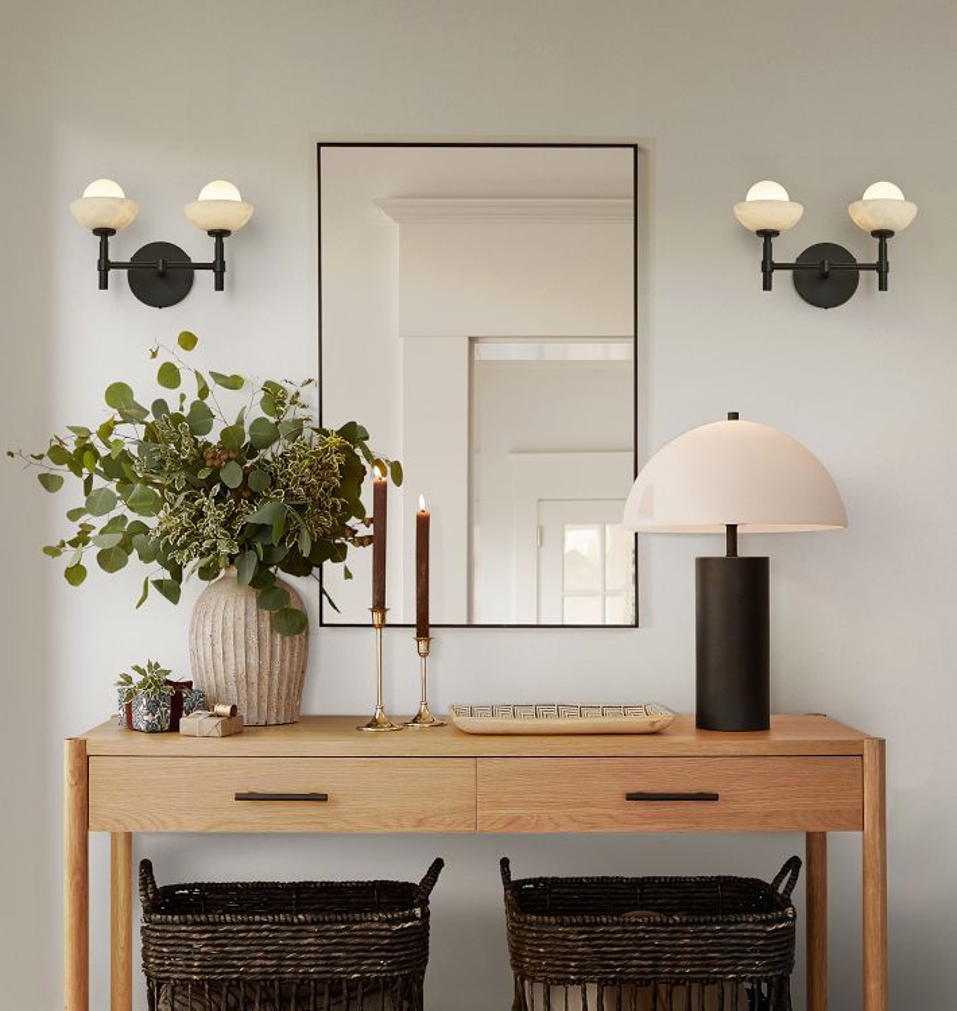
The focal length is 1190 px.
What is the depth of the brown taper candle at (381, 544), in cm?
234.6
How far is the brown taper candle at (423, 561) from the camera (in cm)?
235.7
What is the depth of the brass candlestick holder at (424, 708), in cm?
235.7
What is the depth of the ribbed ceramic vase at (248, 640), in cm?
229.3
